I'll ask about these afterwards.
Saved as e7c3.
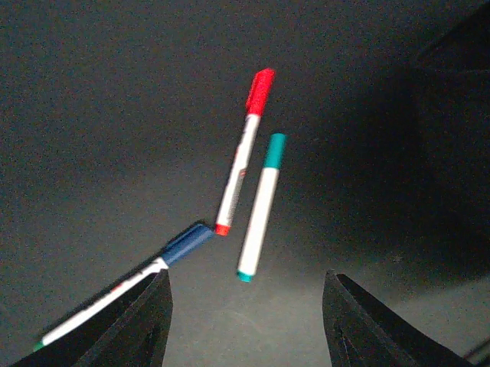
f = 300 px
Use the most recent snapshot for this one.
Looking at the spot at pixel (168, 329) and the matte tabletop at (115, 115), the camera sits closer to the spot at pixel (168, 329).
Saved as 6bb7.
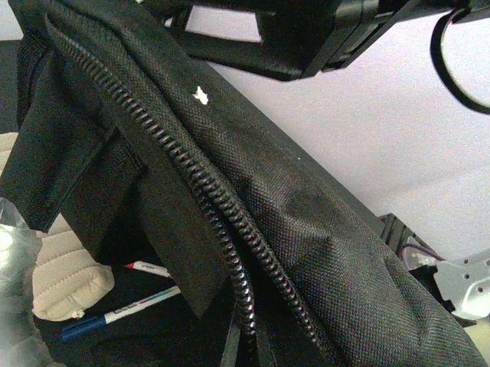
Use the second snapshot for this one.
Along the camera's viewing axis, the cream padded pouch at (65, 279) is twenty-eight centimetres out.
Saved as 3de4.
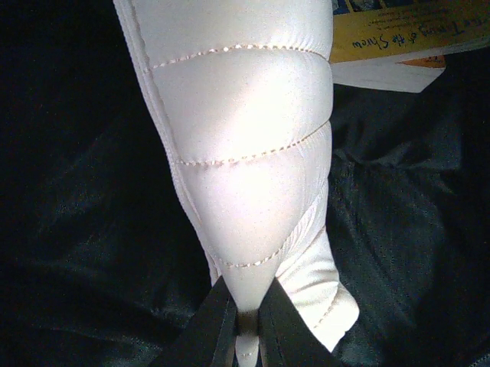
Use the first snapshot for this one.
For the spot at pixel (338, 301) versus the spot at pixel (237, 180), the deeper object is the spot at pixel (237, 180).
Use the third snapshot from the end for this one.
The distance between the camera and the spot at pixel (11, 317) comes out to twenty centimetres.
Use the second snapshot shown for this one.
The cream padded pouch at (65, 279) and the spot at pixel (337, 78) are sixty-two centimetres apart.
